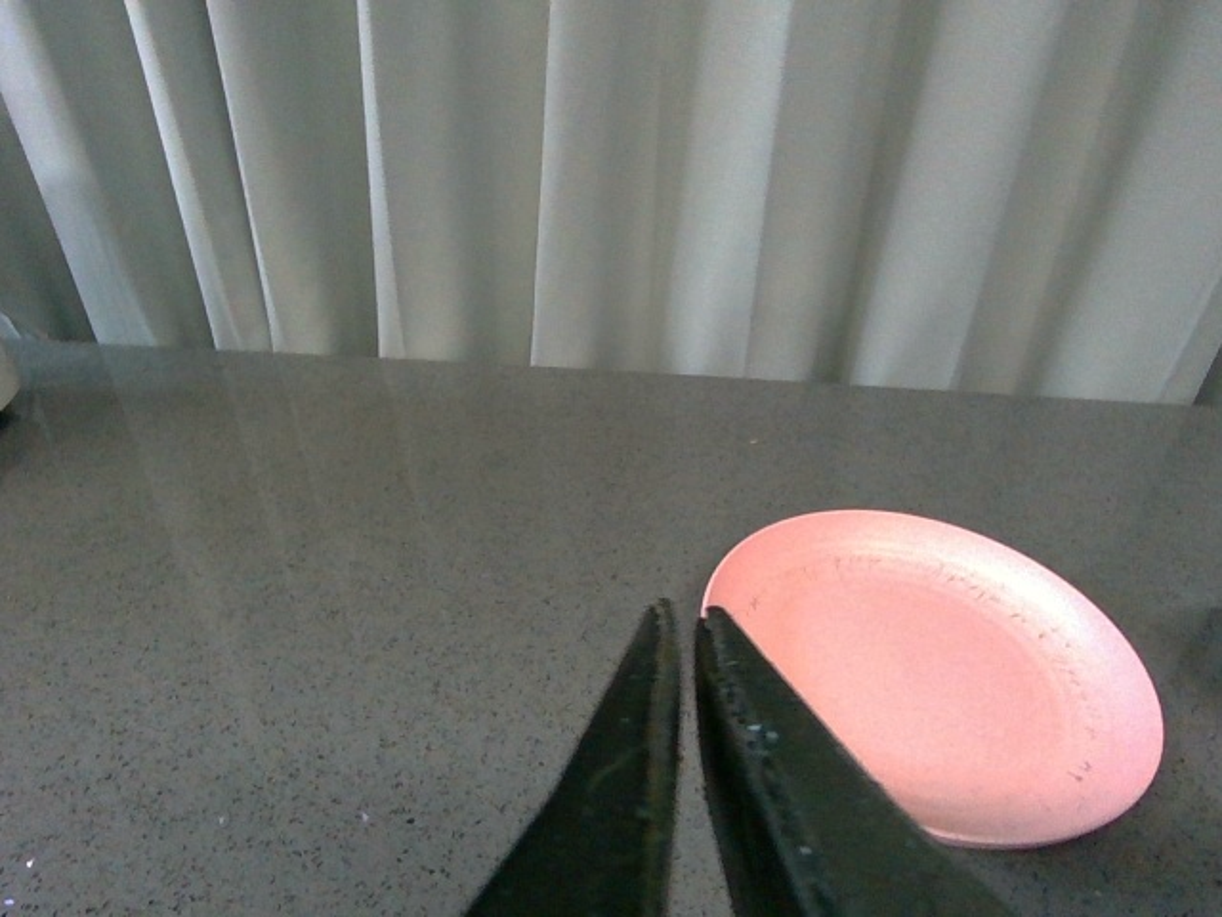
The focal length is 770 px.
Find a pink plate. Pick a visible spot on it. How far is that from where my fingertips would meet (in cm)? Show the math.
Where the fingertips would meet: at (676, 630), depth ~ 10.2 cm
Pink plate: at (974, 679), depth ~ 40.4 cm
Ahead = object depth - fingertip depth = 40.4 - 10.2 = 30.2 cm
Right of the fingertips ~ 18.6 cm
Down from the fingertips ~ 9.0 cm
Straight-line distance = sqrt(ahead**2 + right**2 + down**2) = sqrt(30.2**2 + 18.6**2 + 9.0**2) = 36.6 cm
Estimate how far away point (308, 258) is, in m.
0.716
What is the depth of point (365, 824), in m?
0.331
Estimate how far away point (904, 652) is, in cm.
42.1
